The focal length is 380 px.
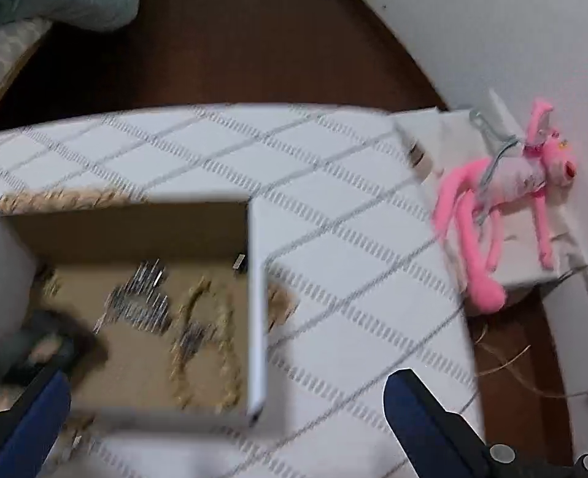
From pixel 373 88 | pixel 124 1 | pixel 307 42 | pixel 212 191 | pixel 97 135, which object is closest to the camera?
pixel 212 191

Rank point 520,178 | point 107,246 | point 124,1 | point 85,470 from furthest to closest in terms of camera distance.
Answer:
point 124,1
point 520,178
point 107,246
point 85,470

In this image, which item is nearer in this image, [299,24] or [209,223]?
[209,223]

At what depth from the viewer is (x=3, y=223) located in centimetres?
20.0

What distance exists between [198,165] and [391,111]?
98.5 centimetres

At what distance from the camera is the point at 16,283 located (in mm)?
214

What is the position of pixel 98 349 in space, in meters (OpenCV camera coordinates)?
(-0.129, 0.074, 0.221)

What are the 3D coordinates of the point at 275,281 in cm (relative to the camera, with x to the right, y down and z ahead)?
(-1.3, 3.0, 26.8)

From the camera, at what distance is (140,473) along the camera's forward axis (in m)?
0.18

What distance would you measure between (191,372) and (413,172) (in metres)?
0.26

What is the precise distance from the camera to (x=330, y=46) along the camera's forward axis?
4.424ft

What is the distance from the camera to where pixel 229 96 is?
110.6 cm

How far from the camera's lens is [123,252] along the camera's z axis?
24.6cm

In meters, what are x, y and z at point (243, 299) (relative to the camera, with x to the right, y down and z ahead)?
(-0.034, 0.041, 0.253)

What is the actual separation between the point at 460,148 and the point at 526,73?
256 millimetres

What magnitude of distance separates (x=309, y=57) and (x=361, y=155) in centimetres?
109.8

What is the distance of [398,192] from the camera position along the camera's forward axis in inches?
12.87

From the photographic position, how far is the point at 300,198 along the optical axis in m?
0.31

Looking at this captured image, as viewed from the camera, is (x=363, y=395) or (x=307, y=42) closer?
(x=363, y=395)

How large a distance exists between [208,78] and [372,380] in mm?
1157

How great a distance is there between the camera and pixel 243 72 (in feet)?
3.90

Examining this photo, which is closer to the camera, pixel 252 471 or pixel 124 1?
pixel 252 471

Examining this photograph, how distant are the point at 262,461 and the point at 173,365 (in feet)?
0.27
